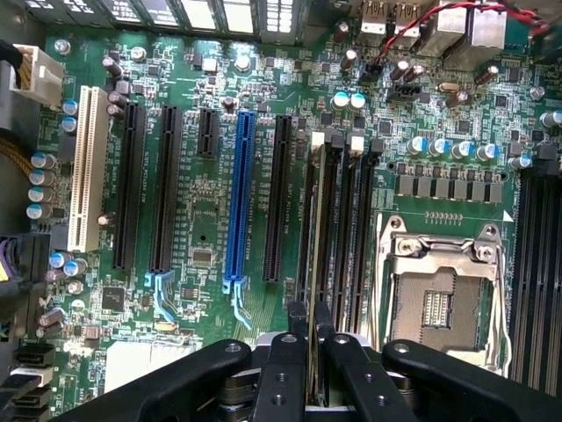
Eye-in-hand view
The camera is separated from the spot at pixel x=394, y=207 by 195 mm.
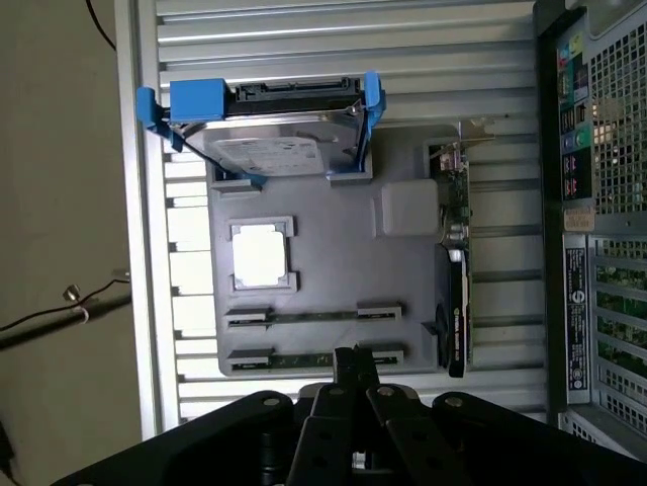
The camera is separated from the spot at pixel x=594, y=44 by 272 mm.
